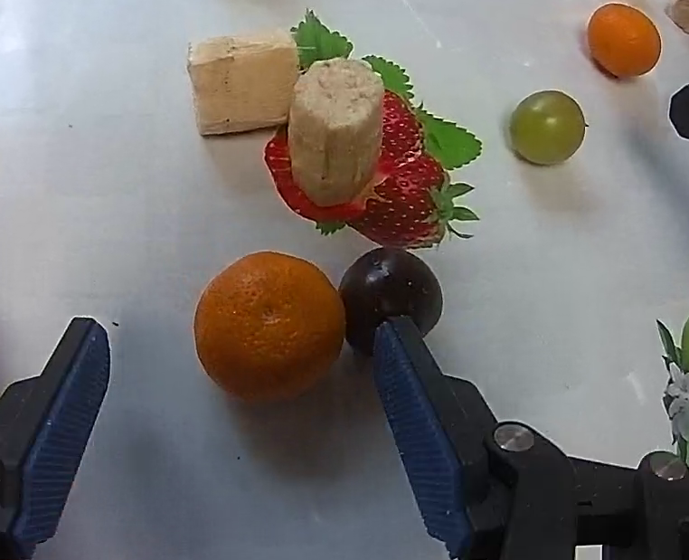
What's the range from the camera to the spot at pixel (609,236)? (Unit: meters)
0.190 meters

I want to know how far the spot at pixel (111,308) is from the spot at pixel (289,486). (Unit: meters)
0.066 meters

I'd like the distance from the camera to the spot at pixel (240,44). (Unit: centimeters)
14.2 centimeters

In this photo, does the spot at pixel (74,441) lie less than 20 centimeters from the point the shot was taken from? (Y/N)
Y

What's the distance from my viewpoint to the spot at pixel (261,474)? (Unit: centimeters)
13.5 centimeters

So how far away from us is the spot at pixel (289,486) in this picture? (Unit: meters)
0.135 meters

